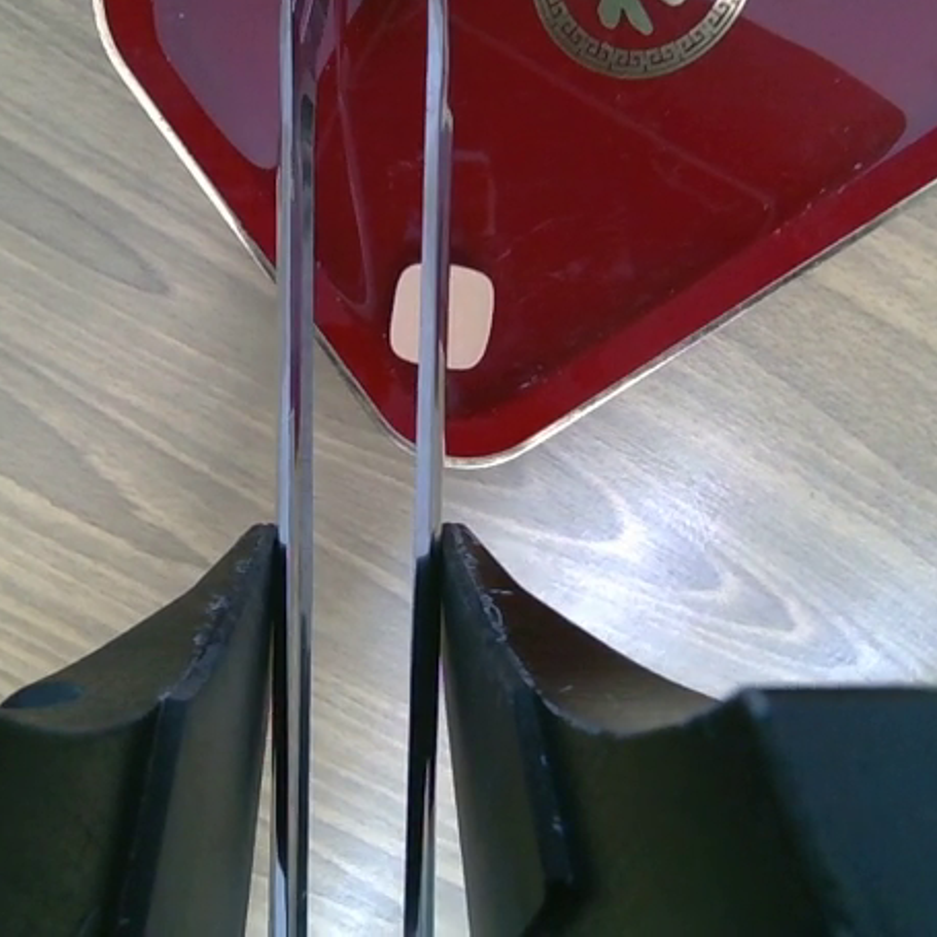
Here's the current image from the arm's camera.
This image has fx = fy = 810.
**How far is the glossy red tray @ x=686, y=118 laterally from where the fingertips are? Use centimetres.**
8.6cm to the right.

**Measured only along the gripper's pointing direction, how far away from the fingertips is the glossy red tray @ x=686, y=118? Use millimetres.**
Approximately 119mm.

